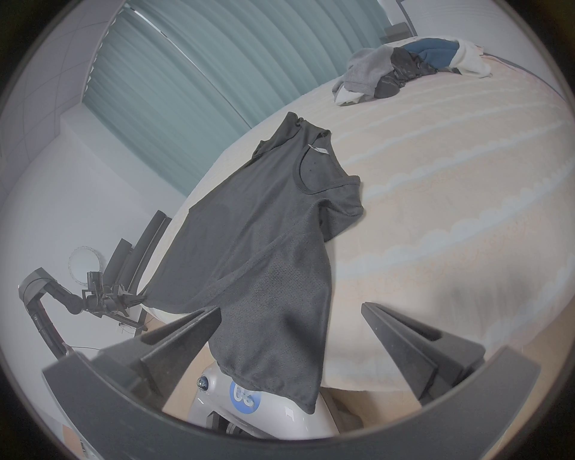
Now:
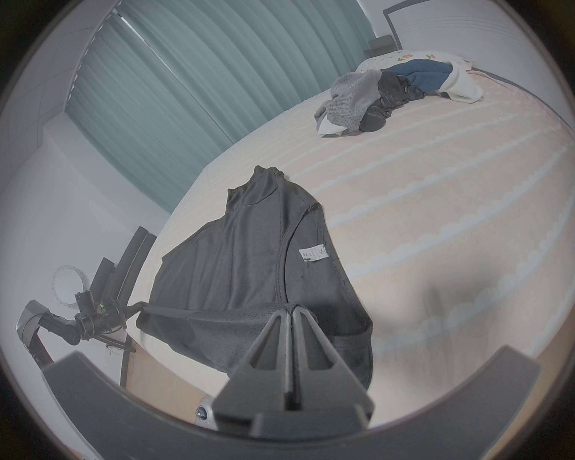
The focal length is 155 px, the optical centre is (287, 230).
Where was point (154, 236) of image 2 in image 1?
[170, 219]
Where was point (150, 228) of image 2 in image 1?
[168, 213]
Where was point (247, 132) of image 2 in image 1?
[265, 116]
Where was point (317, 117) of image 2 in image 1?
[335, 91]
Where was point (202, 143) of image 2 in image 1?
[220, 128]
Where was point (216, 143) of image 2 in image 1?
[233, 127]
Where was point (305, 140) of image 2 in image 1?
[323, 110]
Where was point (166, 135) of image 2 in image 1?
[185, 121]
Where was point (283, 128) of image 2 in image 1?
[301, 106]
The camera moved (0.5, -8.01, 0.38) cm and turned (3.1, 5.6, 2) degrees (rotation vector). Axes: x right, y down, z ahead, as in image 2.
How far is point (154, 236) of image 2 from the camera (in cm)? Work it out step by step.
Same point in image 1: (170, 219)
Lens distortion: too large to triangulate
Depth by eye ≈ 179.8 cm
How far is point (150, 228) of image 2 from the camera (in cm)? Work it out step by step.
Same point in image 1: (168, 213)
Lens distortion: too large to triangulate
Depth by eye ≈ 182.0 cm
